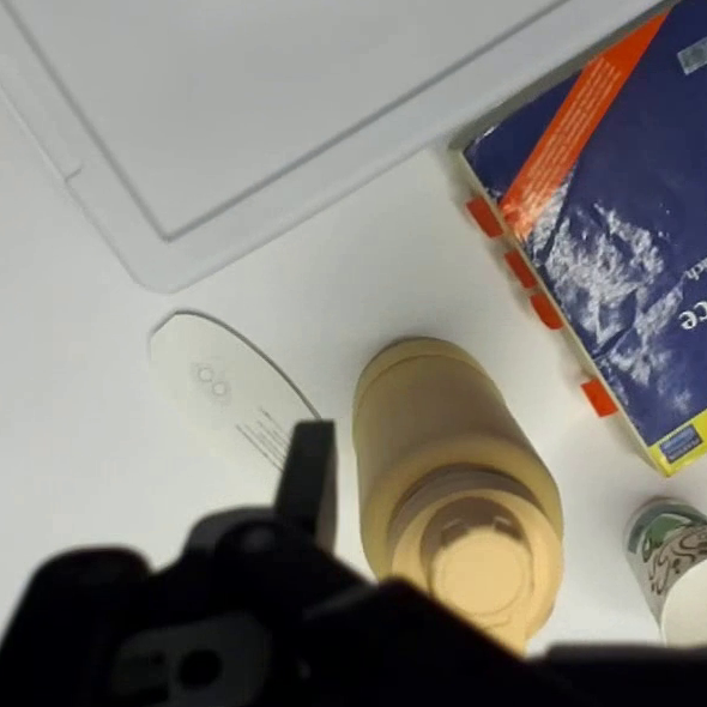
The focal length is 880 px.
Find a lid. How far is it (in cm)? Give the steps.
Pixel: (475, 538)
Edge pixels: (408, 497), (556, 592)
Size in the image = √((556 − 408)² + (592 − 497)²) = 176 px
Physical size ≈ 7.0 cm
Distance from the camera = focal length × physical size ÷ size in the image = 880 × 7.0 ÷ 176 = 35.0 cm
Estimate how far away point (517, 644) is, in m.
0.335
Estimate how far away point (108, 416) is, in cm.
56.5
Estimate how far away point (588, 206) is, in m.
0.512
